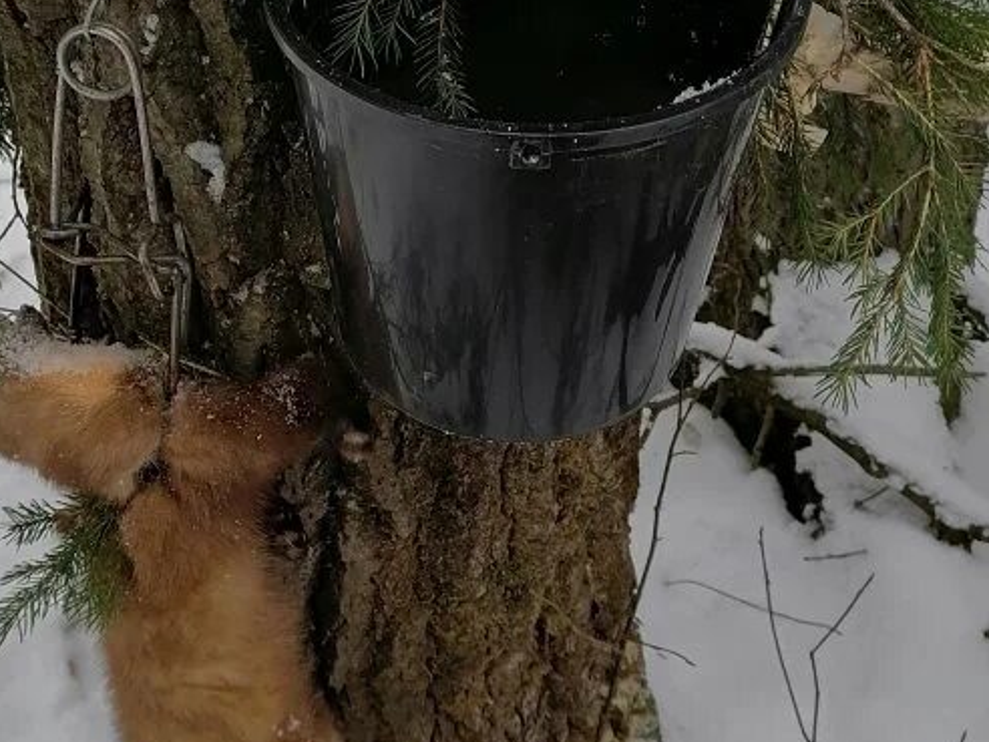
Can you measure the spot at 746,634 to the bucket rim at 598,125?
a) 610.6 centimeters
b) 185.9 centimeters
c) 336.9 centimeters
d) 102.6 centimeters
d)
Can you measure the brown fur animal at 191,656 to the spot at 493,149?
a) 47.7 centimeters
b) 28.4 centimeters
a)
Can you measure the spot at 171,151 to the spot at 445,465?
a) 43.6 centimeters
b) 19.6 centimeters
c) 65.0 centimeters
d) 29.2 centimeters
d)
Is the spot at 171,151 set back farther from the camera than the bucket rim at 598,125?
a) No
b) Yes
b)
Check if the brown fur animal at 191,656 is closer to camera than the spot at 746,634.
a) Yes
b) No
a)
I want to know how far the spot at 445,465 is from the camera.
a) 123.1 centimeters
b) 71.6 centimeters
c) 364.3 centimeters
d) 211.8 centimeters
a)
